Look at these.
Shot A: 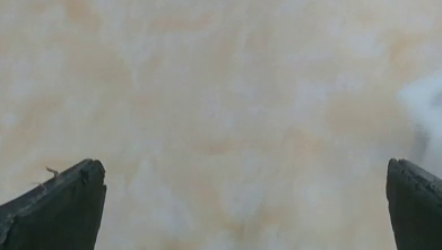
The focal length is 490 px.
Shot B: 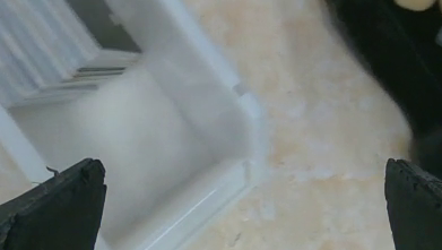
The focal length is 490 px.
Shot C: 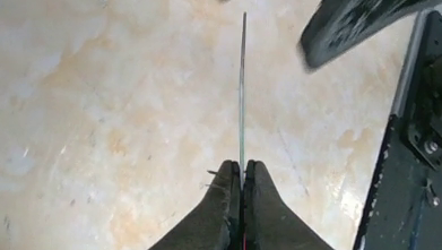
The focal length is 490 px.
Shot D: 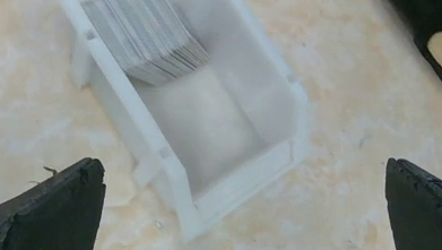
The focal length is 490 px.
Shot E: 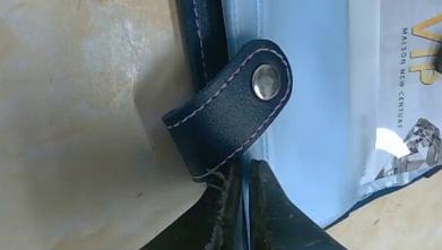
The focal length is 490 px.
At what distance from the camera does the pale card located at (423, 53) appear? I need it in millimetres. 171
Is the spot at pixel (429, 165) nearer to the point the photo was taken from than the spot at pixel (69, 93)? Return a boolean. False
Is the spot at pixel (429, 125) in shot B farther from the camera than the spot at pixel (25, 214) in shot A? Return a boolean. True
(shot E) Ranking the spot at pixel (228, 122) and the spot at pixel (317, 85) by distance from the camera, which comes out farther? spot at pixel (317, 85)
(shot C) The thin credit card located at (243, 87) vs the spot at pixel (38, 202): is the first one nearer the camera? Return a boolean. False
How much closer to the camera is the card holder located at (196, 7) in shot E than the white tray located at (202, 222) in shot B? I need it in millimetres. 165
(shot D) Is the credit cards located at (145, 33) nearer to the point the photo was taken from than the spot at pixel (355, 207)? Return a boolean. True
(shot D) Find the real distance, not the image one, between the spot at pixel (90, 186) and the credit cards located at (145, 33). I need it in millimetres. 204
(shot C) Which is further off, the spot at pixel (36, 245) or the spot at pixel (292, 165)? spot at pixel (292, 165)
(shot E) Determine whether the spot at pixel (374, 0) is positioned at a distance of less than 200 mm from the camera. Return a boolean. True
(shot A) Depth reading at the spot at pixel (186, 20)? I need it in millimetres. 402
